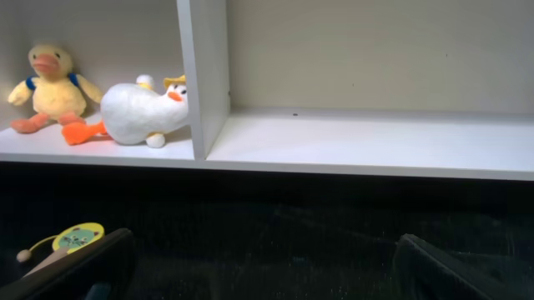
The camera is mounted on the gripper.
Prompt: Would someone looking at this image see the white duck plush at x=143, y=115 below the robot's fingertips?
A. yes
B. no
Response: B.

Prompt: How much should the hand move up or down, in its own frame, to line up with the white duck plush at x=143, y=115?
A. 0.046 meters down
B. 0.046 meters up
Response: A.

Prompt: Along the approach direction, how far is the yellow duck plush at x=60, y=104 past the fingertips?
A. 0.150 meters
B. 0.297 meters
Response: B.

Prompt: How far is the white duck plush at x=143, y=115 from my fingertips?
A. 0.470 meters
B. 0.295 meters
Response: B.

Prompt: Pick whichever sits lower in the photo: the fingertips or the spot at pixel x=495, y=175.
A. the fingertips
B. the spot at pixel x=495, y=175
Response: A.

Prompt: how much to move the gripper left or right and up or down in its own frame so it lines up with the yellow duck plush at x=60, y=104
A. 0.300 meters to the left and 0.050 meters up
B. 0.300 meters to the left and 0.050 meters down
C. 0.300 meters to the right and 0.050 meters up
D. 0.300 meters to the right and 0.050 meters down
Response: B.

